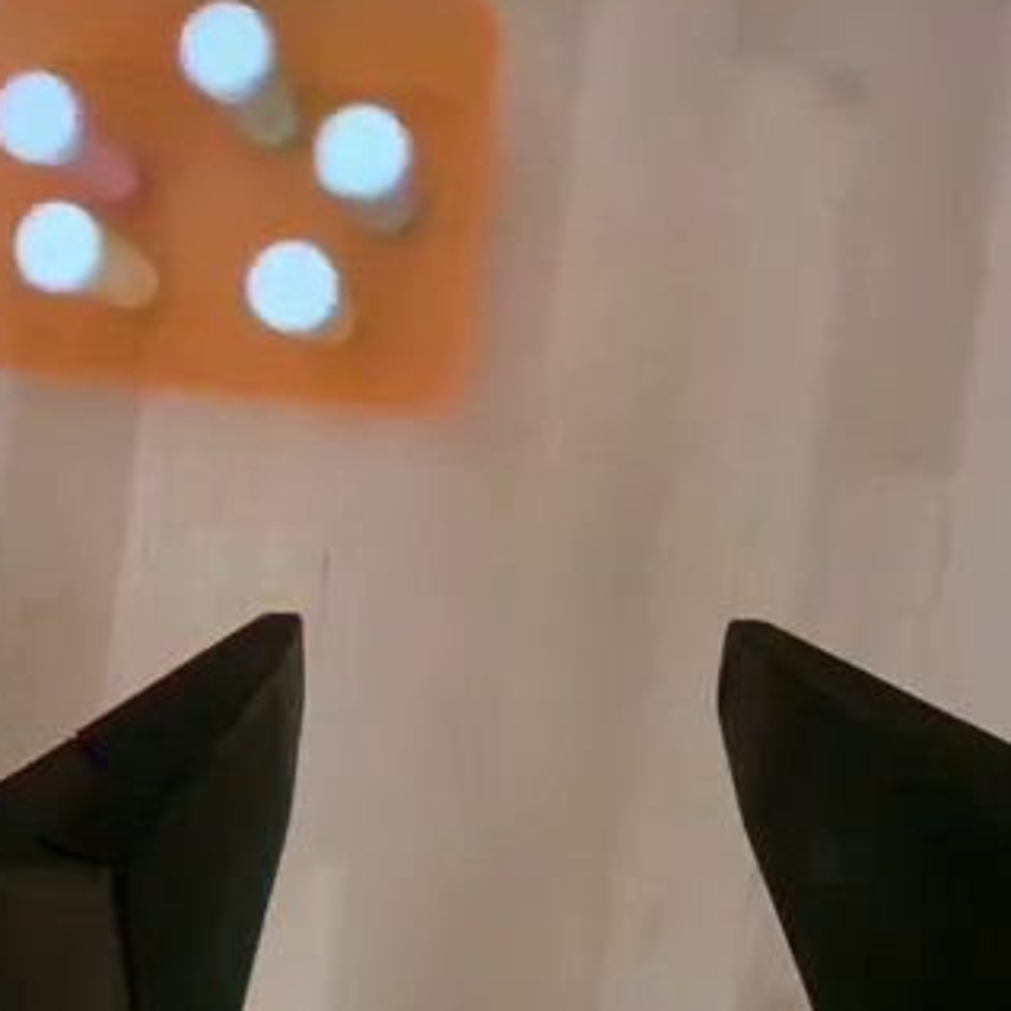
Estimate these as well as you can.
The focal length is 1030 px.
The medicine bottle is roughly 2.8 centimetres across.
As the crow flies, the orange bin near (430, 313) to the medicine bottle near (290, 287) is 7.3 centimetres.
